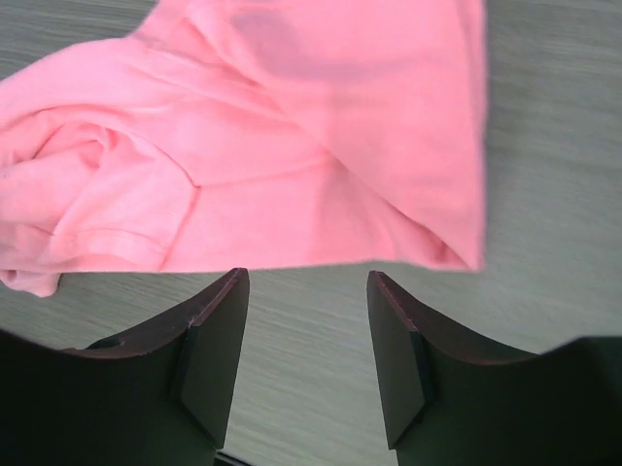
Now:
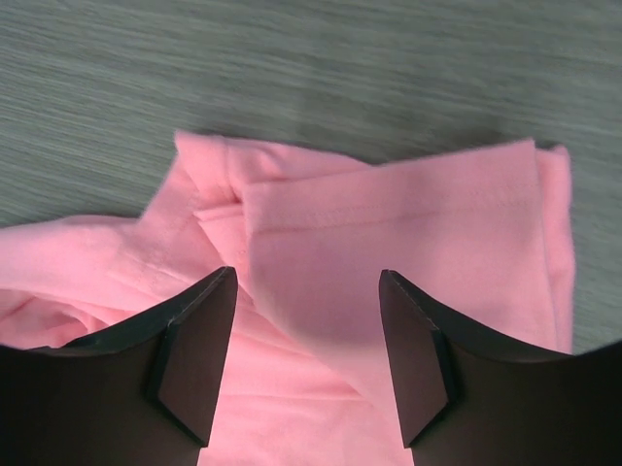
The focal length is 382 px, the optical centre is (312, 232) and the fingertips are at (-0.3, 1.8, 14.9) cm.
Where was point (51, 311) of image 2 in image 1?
[74, 139]
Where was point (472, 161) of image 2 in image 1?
out of view
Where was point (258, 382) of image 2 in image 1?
[246, 165]
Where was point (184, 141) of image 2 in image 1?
out of view
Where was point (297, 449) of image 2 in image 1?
[279, 223]
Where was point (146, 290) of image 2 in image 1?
[149, 71]
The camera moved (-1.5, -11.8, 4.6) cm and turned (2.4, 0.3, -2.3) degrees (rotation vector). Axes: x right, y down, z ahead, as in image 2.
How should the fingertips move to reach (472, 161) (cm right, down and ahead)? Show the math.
Same point in image 1: out of view, so can't triangulate
Depth ≈ 15.2 cm
Right of the camera = (x − centre x) × depth / focal length = (472 − 312) × 15.2 / 382 = 6.4 cm
Down from the camera = (y − centre y) × depth / focal length = (161 − 232) × 15.2 / 382 = -2.8 cm
Offset = (right, down, depth) − fingertips = (6.4, -2.8, 15.2) − (-0.3, 1.8, 14.9) = (6.7, -4.6, 0.3) cm
Between the fingers? no
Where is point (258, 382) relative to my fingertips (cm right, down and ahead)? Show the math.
Same point in image 1: (246, 165)
Lens distortion: small
Without the rotation = (246, 165) rotated by (-2.4, -0.3, 2.3) degrees = (247, 179)
Shift in y = 179 − 382 = -203 px
Pixels from centre = 179 − 232 = -53 px
Depth = (focal length × move down − pixels from centre × move ahead) / shift = (382 × (-11.8) − (-53) × 4.6) / (-203) = (-4507.6 − (-243.8)) / (-203) = -4263.8 / (-203) = 21.0 cm
Right of the camera = (x − centre x) × depth / focal length = (258 − 312) × 21.0 / 382 = -3.0 cm
Down from the camera = (y − centre y) × depth / focal length = (382 − 232) × 21.0 / 382 = 8.2 cm
Offset = (right, down, depth) − fingertips = (-3.0, 8.2, 21.0) − (-0.3, 1.8, 14.9) = (-2.7, 6.4, 6.1) cm
Between the fingers? no
